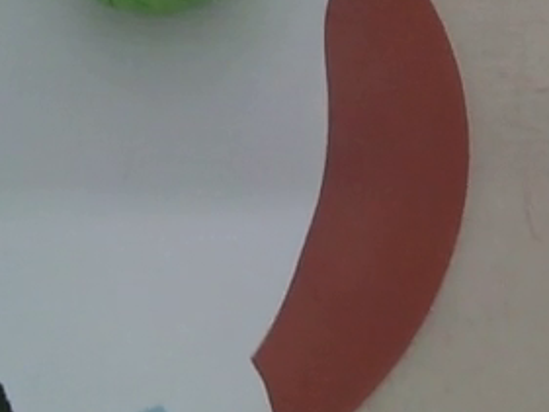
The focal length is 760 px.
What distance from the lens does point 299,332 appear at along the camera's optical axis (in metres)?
0.240

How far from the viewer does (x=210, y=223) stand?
0.826 ft

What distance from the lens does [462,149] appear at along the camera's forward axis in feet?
0.842

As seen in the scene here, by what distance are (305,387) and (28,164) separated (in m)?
0.115

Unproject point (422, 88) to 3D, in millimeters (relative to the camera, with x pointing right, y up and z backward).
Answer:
(53, 41, -264)

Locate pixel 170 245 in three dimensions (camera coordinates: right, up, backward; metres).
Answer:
(-0.032, -0.012, -0.250)

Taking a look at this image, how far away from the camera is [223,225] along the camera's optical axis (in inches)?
9.90

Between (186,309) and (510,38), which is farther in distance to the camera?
(510,38)

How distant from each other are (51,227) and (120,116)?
0.043m

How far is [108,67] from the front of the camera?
0.880 ft

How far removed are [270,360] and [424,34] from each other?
0.416ft

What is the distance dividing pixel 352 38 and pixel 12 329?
0.147m

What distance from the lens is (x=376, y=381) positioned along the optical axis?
235 millimetres

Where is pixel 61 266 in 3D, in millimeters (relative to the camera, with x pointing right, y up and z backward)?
(-66, -18, -248)

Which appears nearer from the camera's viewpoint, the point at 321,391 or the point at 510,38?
the point at 321,391

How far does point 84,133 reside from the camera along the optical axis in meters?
0.261

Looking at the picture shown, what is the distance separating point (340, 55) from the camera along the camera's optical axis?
269 millimetres

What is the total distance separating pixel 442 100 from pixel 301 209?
64 mm

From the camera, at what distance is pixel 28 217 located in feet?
0.828

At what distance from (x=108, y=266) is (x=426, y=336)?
10.3 centimetres

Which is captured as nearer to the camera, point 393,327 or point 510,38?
point 393,327
